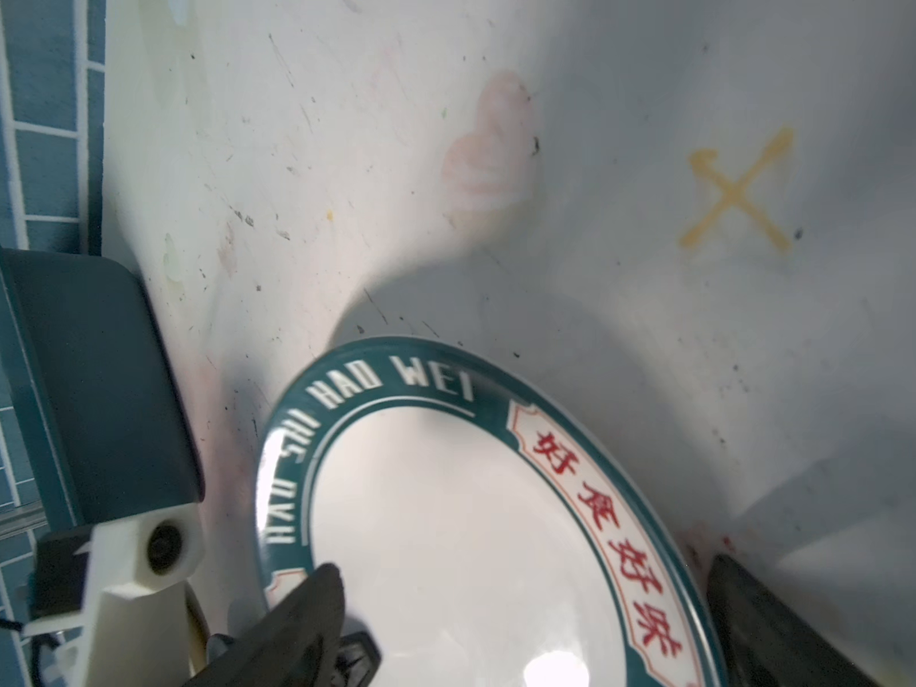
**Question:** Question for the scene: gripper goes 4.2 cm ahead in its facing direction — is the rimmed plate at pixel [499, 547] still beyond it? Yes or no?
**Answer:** no

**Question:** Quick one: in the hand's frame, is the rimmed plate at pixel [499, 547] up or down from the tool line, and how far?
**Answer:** 2.3 cm down

